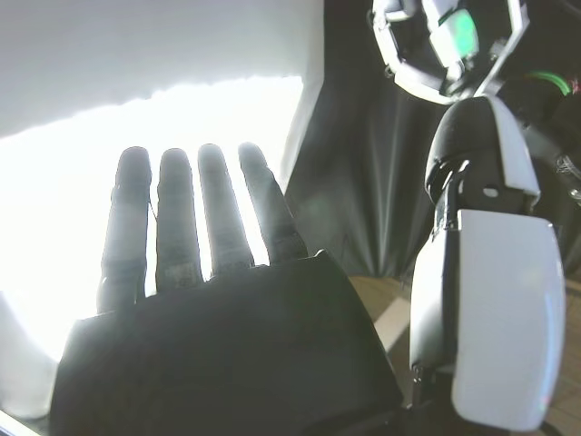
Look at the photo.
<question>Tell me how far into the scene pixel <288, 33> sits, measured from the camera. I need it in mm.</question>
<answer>427 mm</answer>
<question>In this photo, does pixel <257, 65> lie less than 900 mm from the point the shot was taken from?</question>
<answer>yes</answer>
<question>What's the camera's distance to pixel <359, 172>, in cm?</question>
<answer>77 cm</answer>
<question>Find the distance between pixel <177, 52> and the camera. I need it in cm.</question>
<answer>32 cm</answer>
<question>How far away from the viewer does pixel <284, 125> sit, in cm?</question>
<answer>54 cm</answer>
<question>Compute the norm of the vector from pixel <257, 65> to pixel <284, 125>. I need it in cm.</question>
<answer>14 cm</answer>
